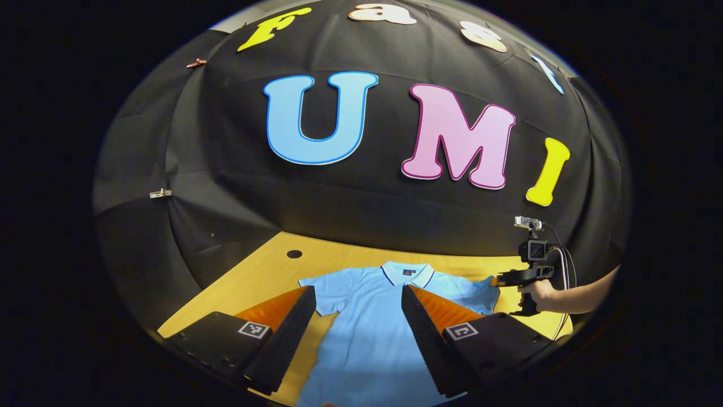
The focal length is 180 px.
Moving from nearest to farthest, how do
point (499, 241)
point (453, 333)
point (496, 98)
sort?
point (453, 333) < point (496, 98) < point (499, 241)

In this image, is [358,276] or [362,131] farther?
[358,276]

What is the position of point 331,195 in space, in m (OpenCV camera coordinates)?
(-0.100, -0.040, 0.532)

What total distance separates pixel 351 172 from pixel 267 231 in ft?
1.463

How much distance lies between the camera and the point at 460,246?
578mm

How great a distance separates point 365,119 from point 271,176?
1.110 ft

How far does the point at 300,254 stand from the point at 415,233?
1.258 feet

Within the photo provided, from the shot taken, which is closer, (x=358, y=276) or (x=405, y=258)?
(x=358, y=276)

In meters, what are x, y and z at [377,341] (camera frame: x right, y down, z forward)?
(0.023, 0.293, 0.262)

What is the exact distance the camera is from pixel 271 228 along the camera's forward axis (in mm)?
654

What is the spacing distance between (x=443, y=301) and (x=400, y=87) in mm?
506

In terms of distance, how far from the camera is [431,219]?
1.745ft

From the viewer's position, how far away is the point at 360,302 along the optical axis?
0.376m

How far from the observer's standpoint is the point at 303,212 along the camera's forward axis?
1.929 ft

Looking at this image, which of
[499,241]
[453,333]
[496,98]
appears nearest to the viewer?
[453,333]

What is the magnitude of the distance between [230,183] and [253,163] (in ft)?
0.498

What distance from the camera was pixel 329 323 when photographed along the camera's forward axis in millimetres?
306

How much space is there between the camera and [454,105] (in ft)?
1.212

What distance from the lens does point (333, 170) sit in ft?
1.584

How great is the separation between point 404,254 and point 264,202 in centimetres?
53.1

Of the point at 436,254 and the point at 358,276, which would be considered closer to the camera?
the point at 358,276

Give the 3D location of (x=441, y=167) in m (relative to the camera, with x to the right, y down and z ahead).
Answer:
(0.203, -0.121, 0.445)

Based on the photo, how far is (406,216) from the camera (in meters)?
0.539
